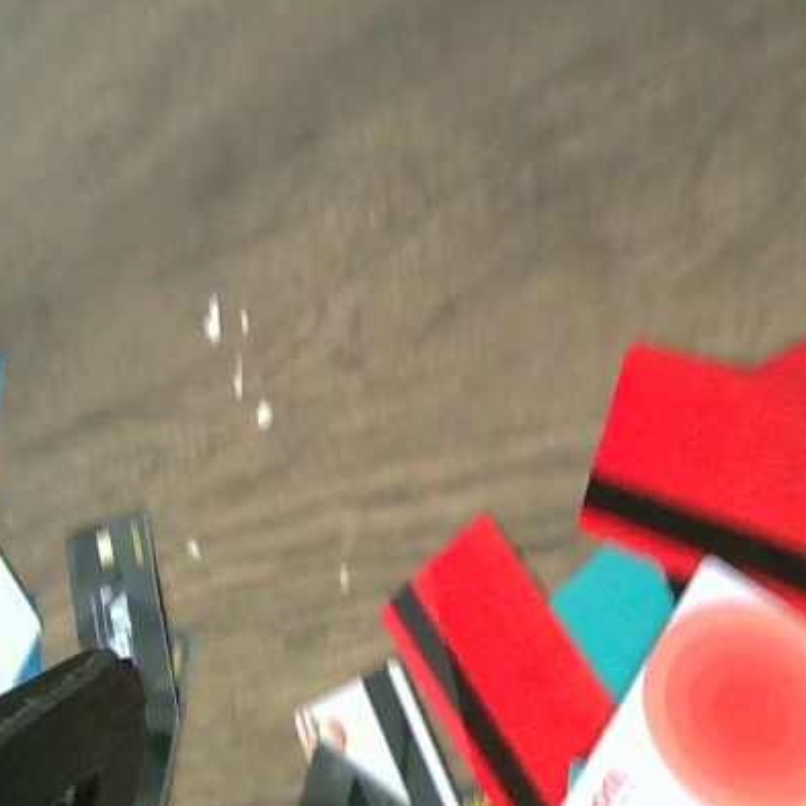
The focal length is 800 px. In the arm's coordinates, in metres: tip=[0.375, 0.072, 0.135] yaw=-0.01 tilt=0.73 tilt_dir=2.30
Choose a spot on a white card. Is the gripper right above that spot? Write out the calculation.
White card: at (743, 737)
Going straight down, the gripper lands at: (759, 582)
Error right in the picture: about -0.005 m
Error up in the picture: about -0.038 m
Picture right, in the arm's axes = (cos(yaw), sin(yaw)) = (cos(-0.01), sin(-0.01)) = (1.000, -0.010)
Picture up, in the arm's axes = (-sin(yaw), cos(yaw)) = (0.010, 1.000)
Move = error right * picture right + error up * picture up = -0.005 * (1.000, -0.010) + (-0.038) * (0.010, 1.000) = (-0.005, -0.038) m
New position = tip + move = (0.375, 0.072) + (-0.005, -0.038) = (0.370, 0.034) m
Distance to move = sqrt((-0.005)^2 + (-0.038)^2) = 0.038 m
Lined up (within 0.02 m)? 0.038 >= 0.02, so no
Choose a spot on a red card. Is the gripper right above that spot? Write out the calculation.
Red card: at (507, 679)
Going straight down, the gripper lands at: (759, 582)
Error right in the picture: about -0.074 m
Error up in the picture: about -0.035 m
Picture right, in the arm's axes = (cos(yaw), sin(yaw)) = (cos(-0.01), sin(-0.01)) = (1.000, -0.010)
Picture up, in the arm's axes = (-sin(yaw), cos(yaw)) = (0.010, 1.000)
Move = error right * picture right + error up * picture up = -0.074 * (1.000, -0.010) + (-0.035) * (0.010, 1.000) = (-0.074, -0.034) m
New position = tip + move = (0.375, 0.072) + (-0.074, -0.034) = (0.301, 0.038) m
Distance to move = sqrt((-0.074)^2 + (-0.034)^2) = 0.081 m
Lined up (within 0.02 m)? 0.081 >= 0.02, so no
